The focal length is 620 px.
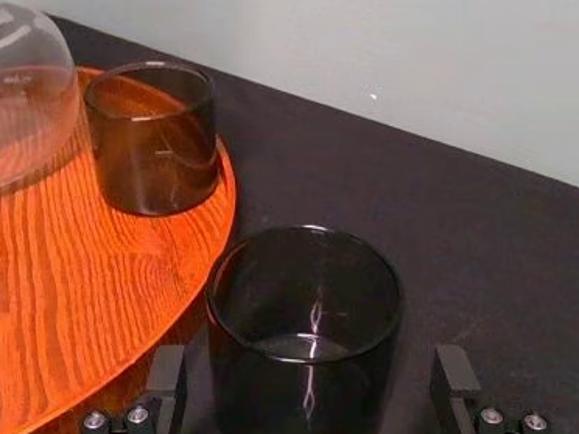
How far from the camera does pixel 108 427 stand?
15.3 centimetres

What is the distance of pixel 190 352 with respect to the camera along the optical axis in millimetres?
251

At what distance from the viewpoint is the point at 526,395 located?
0.24 meters

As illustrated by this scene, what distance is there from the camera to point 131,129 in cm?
28.5

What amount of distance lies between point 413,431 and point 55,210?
207 millimetres

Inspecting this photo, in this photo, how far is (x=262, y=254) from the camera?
0.752ft

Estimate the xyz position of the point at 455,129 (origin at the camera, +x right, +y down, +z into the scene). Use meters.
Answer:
(0.107, -0.057, 0.395)

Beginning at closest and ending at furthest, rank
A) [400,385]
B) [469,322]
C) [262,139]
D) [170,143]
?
[400,385]
[469,322]
[170,143]
[262,139]

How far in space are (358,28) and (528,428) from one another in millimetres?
303

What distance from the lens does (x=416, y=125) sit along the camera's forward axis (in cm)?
40.9

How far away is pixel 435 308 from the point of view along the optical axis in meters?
0.28

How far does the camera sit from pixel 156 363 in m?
0.17

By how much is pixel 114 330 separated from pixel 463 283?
0.514 ft

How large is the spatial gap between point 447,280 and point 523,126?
13.3 cm

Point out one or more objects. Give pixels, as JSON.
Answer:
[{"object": "glass", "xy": [307, 343]}]

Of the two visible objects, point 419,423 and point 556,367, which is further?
point 556,367

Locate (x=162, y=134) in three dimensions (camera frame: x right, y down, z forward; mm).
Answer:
(-60, -39, 288)

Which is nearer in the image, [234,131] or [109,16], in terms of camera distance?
[234,131]
